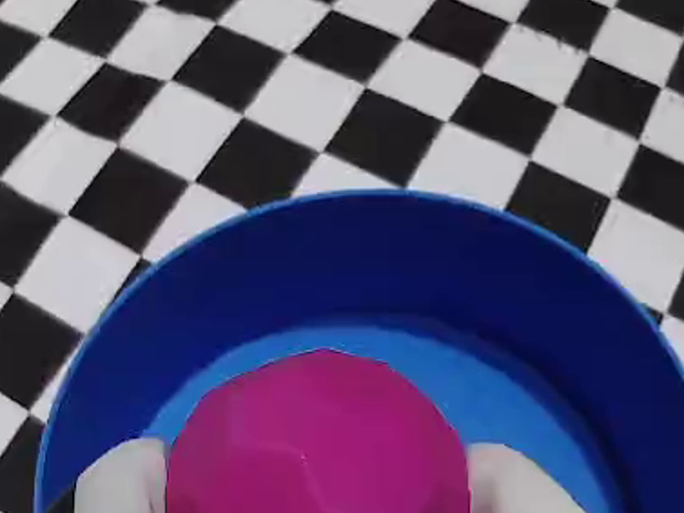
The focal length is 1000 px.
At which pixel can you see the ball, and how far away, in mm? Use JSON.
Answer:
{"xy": [320, 495], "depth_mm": 102}

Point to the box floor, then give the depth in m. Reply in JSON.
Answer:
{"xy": [449, 356], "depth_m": 0.188}

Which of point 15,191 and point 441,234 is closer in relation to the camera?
point 441,234

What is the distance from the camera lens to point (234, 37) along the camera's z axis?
0.759 feet

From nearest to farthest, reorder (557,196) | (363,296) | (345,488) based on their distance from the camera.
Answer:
(345,488) → (363,296) → (557,196)

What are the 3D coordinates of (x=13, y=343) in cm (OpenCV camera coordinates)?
(-6.6, 1.7, 19.0)

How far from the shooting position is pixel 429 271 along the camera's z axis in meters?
0.18

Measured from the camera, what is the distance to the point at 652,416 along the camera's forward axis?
157 millimetres

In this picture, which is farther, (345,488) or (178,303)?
(178,303)

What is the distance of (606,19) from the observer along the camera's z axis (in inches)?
9.32

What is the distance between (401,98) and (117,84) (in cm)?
6.6

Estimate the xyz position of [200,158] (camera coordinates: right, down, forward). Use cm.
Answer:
(-3.1, -2.1, 21.3)

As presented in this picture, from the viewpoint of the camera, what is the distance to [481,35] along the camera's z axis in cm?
23.3

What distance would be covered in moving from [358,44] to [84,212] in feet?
0.25

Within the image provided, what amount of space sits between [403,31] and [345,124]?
0.03 meters

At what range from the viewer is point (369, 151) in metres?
0.21

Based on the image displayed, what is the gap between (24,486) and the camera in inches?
6.89

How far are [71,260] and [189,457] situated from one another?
0.323 feet

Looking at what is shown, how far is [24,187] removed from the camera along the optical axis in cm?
20.9
